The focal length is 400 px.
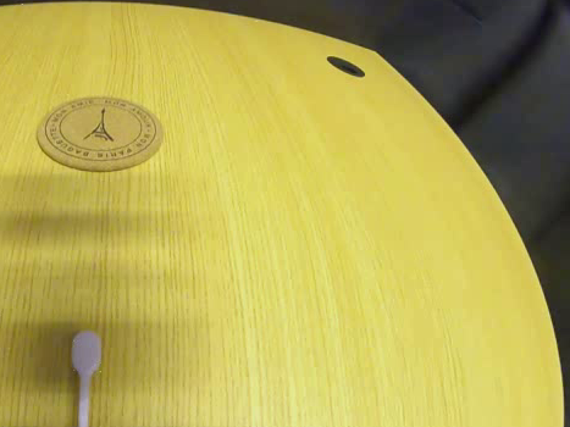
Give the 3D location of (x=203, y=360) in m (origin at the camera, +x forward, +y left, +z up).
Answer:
(0.184, 0.038, -0.084)

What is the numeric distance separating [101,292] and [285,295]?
107 mm

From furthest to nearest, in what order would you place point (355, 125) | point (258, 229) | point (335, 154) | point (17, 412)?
point (355, 125) > point (335, 154) > point (258, 229) > point (17, 412)

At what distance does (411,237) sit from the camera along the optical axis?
1.057ft

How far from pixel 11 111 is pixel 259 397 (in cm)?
29.1

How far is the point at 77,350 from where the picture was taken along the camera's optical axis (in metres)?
0.155

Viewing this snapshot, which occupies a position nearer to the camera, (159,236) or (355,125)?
(159,236)

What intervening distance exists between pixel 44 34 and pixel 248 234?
342 millimetres

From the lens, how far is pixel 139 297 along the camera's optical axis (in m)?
0.191

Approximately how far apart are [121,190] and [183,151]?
0.064 m

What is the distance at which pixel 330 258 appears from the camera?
0.266m

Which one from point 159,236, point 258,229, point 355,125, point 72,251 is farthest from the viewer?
point 355,125

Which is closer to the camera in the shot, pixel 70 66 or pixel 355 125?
pixel 70 66

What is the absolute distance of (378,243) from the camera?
29.8 centimetres

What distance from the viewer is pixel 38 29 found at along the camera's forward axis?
0.345 meters

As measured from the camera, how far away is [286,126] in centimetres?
34.9

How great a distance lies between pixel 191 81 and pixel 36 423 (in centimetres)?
33.7

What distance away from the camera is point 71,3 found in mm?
413

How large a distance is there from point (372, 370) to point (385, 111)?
0.346m

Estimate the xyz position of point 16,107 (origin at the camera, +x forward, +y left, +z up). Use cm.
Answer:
(25.1, 19.7, 10.8)

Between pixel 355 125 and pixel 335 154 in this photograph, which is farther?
pixel 355 125

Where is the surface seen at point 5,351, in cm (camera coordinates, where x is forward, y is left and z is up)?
(14.0, 13.0, -7.5)

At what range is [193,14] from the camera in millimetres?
476
